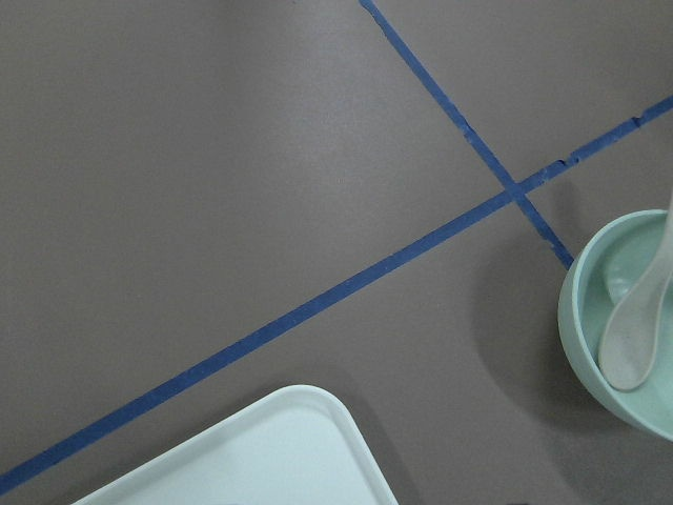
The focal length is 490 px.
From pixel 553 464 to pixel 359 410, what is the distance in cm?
12.1

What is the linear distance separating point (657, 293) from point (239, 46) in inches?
13.21

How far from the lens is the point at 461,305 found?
1.055 feet

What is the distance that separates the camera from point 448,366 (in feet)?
1.010

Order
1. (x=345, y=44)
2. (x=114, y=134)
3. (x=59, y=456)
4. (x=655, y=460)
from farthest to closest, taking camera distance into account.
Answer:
1. (x=345, y=44)
2. (x=114, y=134)
3. (x=655, y=460)
4. (x=59, y=456)

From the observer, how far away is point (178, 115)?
35.0cm

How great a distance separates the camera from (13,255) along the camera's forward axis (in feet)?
1.009

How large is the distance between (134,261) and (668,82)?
0.435 m

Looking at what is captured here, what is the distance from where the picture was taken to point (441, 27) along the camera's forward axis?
1.297 ft

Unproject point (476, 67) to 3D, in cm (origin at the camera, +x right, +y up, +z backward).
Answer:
(11.0, 14.8, -38.5)

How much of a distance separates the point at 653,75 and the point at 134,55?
1.352 ft

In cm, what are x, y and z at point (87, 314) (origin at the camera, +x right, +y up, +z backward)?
(-15.3, -3.6, -30.0)

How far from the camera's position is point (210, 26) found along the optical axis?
377 millimetres

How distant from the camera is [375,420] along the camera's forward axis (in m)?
0.294

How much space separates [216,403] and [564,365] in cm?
21.9

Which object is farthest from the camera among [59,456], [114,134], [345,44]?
[345,44]

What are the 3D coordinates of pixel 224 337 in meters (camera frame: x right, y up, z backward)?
(-0.070, -0.051, -0.302)

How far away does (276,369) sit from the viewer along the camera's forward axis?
299 mm

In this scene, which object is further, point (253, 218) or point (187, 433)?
point (253, 218)

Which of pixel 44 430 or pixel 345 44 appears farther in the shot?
pixel 345 44

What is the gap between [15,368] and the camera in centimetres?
28.6

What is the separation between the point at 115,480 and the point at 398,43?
1.176 feet

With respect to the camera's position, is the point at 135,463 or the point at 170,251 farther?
the point at 170,251
